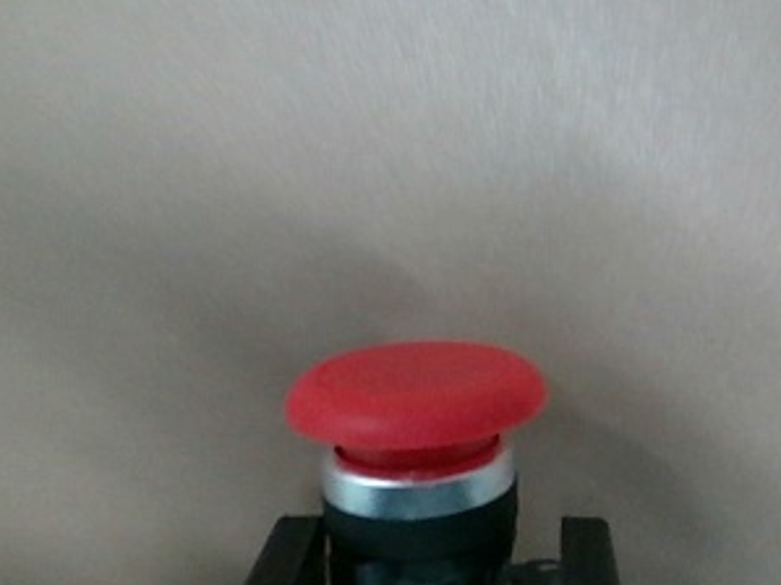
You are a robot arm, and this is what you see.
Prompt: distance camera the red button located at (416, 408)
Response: ~13.5 centimeters.

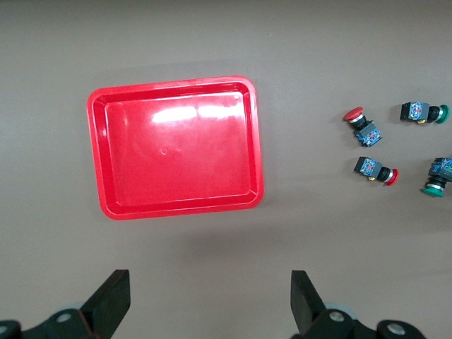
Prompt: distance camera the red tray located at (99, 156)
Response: ~54.1 centimeters.

